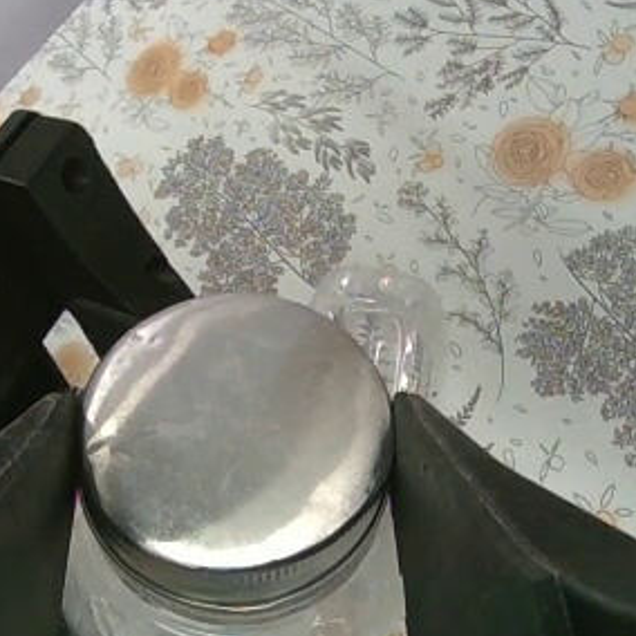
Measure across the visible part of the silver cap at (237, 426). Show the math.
Actual size ~ 5.3 cm
Edges: (237, 296), (237, 608)
Size in pixels = 608 - 296 = 312 px
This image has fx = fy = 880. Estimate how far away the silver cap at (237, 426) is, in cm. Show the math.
Distance = focal length * actual size / size in pixels = 880 * 5.3 / 312 = 14.9 cm
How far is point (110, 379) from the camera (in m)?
0.148
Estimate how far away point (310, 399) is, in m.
0.144
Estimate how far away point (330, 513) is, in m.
0.133
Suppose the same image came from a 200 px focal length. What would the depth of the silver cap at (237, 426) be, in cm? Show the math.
Distance = focal length * actual size / size in pixels = 200 * 5.3 / 312 = 3.4 cm
